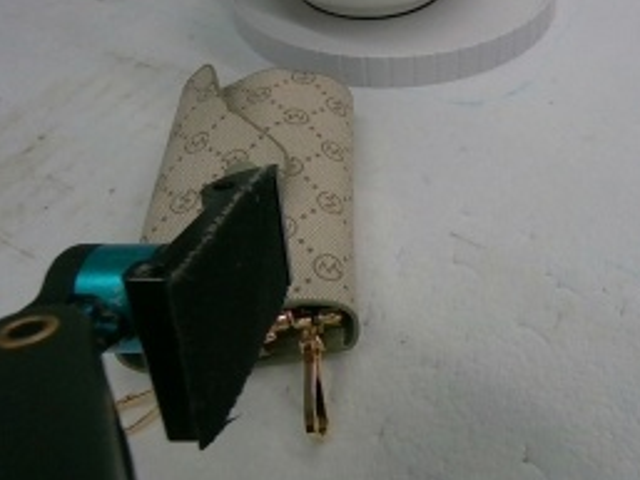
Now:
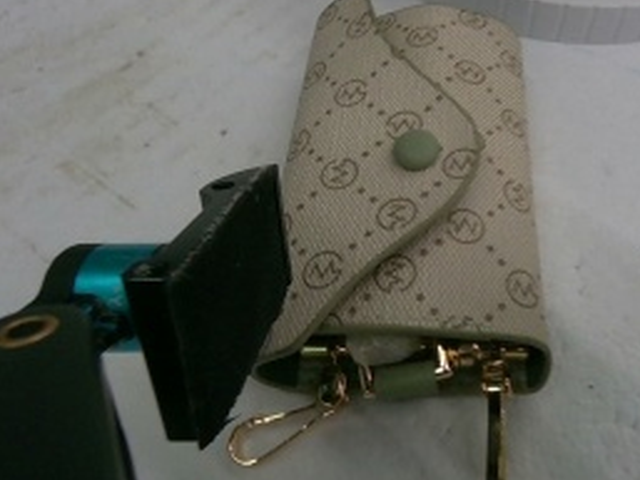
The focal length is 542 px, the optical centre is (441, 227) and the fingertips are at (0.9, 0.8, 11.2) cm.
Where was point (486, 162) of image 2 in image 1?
[302, 180]
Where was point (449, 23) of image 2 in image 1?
[282, 82]
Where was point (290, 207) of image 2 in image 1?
[149, 230]
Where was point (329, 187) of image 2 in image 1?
[176, 212]
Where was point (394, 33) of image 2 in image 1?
[239, 95]
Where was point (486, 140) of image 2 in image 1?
[304, 164]
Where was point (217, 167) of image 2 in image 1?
[108, 218]
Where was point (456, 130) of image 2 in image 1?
[272, 158]
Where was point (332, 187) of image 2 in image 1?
[178, 212]
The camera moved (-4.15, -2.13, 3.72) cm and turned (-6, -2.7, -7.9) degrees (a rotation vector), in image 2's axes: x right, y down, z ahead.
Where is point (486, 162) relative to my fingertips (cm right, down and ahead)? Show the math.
Same point in image 1: (302, 180)
Lens distortion: small
Corrected for the turn = (302, 180) rotated by (6, 2.7, 7.9) degrees = (339, 106)
Shift in x = 339 − 486 = -147 px
Pixels from centre = 339 − 441 = -102 px
Depth = (focal length × move right − pixels from centre × move ahead) / shift = (542 × (-4.15) − (-102) × 3.72) / (-147) = (-2249.3 − (-379.44)) / (-147) = -1869.86 / (-147) = 12.7 cm
Right of the camera = (x − centre x) × depth / focal length = (486 − 441) × 12.7 / 542 = 1.1 cm
Down from the camera = (y − centre y) × depth / focal length = (162 − 227) × 12.7 / 542 = -1.5 cm
From the fingertips = (right, down, depth) − fingertips = (1.1, -1.5, 12.7) − (0.9, 0.8, 11.2) = (0.2, -2.3, 1.5) cm
Between the fingers? no
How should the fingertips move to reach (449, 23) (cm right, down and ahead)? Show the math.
Same point in image 1: (282, 82)
Lens distortion: small
Corrected for the turn = (282, 82) rotated by (6, 2.7, 7.9) degrees = (330, 2)
Shift in x = 330 − 449 = -119 px
Pixels from centre = 330 − 441 = -111 px
Depth = (focal length × move right − pixels from centre × move ahead) / shift = (542 × (-4.15) − (-111) × 3.72) / (-119) = (-2249.3 − (-412.92)) / (-119) = -1836.38 / (-119) = 15.4 cm
Right of the camera = (x − centre x) × depth / focal length = (449 − 441) × 15.4 / 542 = 0.2 cm
Down from the camera = (y − centre y) × depth / focal length = (23 − 227) × 15.4 / 542 = -5.8 cm
From the fingertips = (right, down, depth) − fingertips = (0.2, -5.8, 15.4) − (0.9, 0.8, 11.2) = (-0.7, -6.6, 4.2) cm
Between the fingers? no
